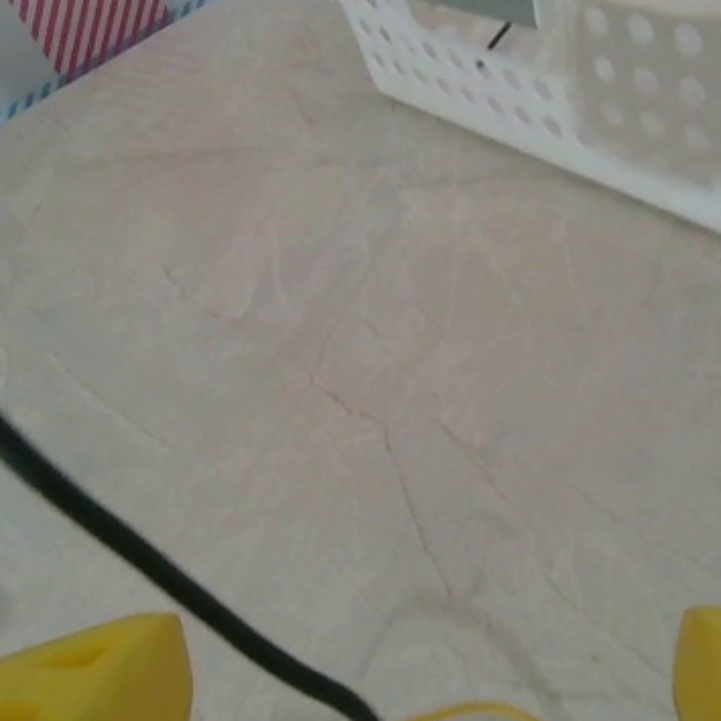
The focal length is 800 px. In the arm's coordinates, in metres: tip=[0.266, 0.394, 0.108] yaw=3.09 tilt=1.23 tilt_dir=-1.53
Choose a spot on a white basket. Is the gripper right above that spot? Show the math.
White basket: pixel (671, 15)
Spot straight below the gripper: below the picture
Offset right in the picture ≈ 0.059 m
Offset up in the picture ≈ 0.151 m
Picture right, in the arm's axes = (cos(yaw), sin(yaw)) = (cos(3.09), sin(3.09)) = (-0.999, 0.052)
Picture up, in the arm's axes = (-sin(yaw), cos(yaw)) = (-0.052, -0.999)
Move = offset right × picture right + offset up × picture up = 0.059 × (-0.999, 0.052) + 0.151 × (-0.052, -0.999) = (-0.067, -0.148) m
New position = tip + move = (0.266, 0.394) + (-0.067, -0.148) = (0.199, 0.246) m
Length of the move = √((-0.067)² + (-0.148)²) = 0.162 m
Lined up (within 0.02 m)? 0.162 ≥ 0.02, so no
